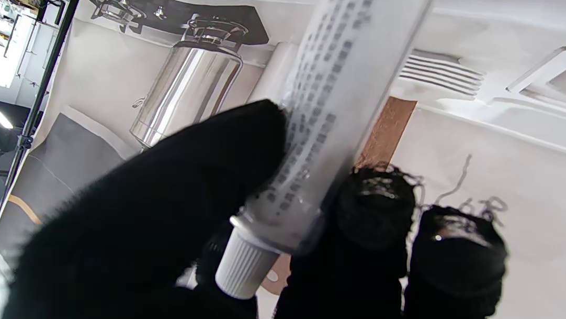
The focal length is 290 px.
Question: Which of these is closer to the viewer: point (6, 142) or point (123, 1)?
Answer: point (123, 1)

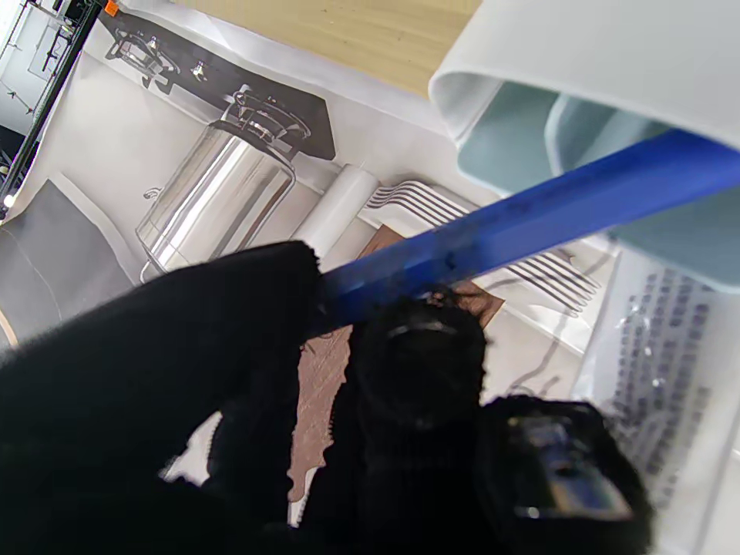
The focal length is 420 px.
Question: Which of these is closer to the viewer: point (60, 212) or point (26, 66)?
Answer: point (60, 212)

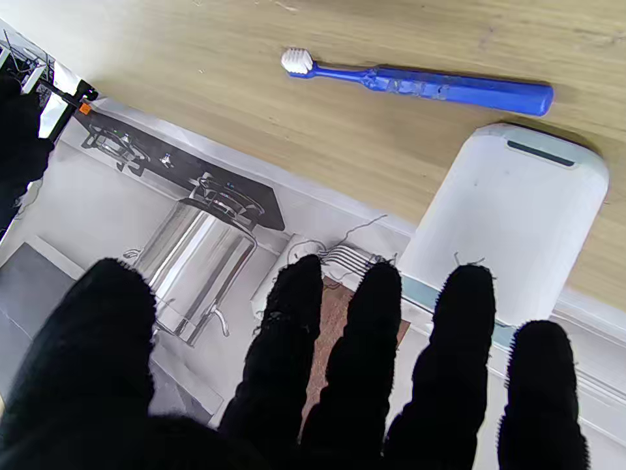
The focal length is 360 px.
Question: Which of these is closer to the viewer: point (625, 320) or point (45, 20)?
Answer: point (625, 320)

